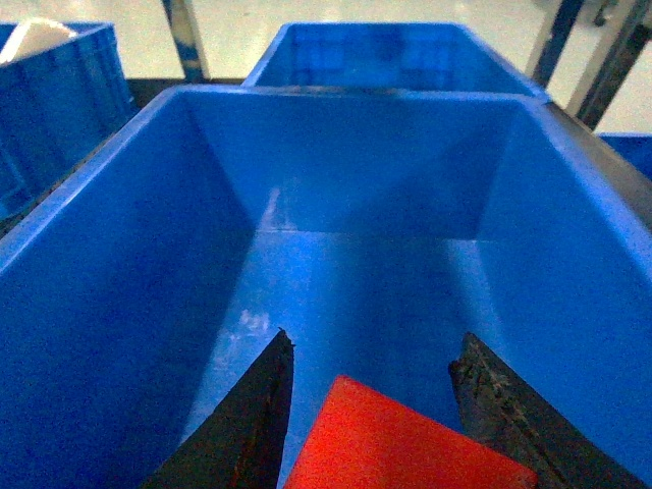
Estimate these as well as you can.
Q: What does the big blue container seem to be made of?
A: It seems to be made of plastic.
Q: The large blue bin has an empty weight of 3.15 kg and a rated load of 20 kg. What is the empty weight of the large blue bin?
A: 3.15 kg
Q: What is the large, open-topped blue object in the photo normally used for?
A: It is normally used for storing or carrying things.
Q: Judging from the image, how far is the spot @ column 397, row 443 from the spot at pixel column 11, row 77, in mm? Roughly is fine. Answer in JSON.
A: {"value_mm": 675}
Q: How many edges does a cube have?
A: A cube has twelve edges.
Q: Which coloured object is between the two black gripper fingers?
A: The red object
